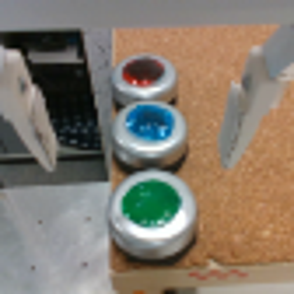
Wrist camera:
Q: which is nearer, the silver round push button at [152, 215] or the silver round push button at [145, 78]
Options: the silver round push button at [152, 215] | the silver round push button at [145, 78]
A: the silver round push button at [152, 215]
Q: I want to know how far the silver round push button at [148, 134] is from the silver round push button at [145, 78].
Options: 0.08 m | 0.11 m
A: 0.08 m
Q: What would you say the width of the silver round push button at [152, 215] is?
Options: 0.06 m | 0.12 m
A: 0.06 m
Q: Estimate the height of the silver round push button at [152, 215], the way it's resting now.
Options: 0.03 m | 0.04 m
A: 0.04 m
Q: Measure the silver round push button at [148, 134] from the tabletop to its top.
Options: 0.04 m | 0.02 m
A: 0.04 m
